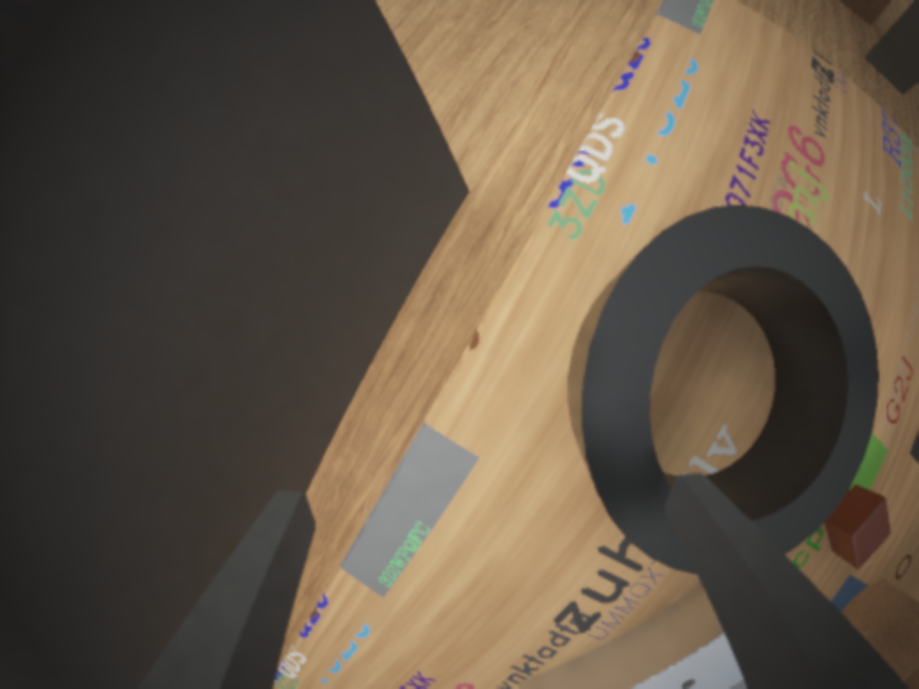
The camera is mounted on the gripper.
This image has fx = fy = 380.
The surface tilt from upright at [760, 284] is 0 deg.
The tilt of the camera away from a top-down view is 12 deg.
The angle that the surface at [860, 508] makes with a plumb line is 1 deg.
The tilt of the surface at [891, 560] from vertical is 90 deg.
